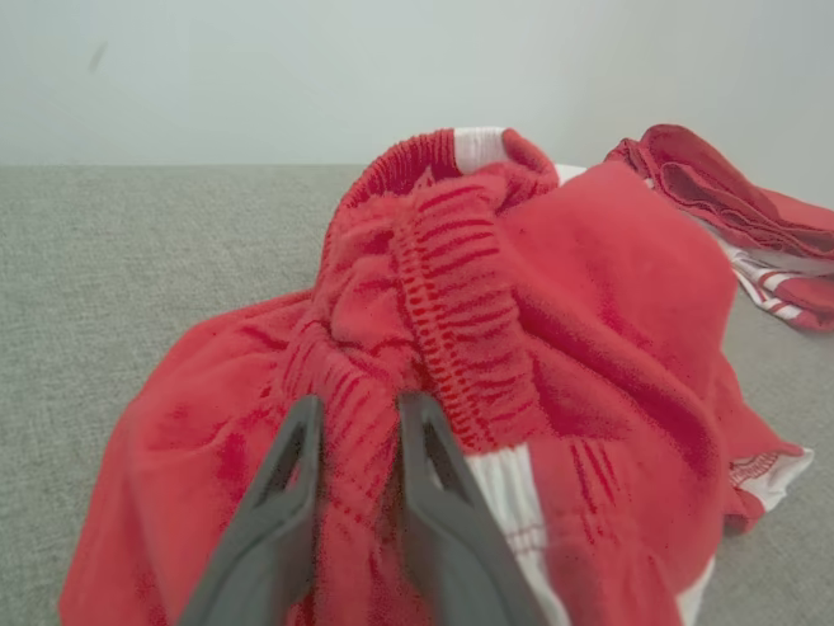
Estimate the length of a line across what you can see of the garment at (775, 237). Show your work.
True size ≈ 5.6 cm
Endpoints: (745, 291), (796, 200)
Size in the image = √((796 − 745)² + (291 − 200)²) = 104 px
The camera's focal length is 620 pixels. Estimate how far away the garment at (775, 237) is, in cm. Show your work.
Distance = focal length × true size ÷ size in the image = 620 × 5.6 ÷ 104 = 33.4 cm
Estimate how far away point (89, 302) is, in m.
0.188
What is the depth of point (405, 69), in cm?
48.4
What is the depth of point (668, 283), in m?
0.127
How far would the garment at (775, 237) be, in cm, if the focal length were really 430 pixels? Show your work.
Distance = focal length × true size ÷ size in the image = 430 × 5.6 ÷ 104 = 23.2 cm
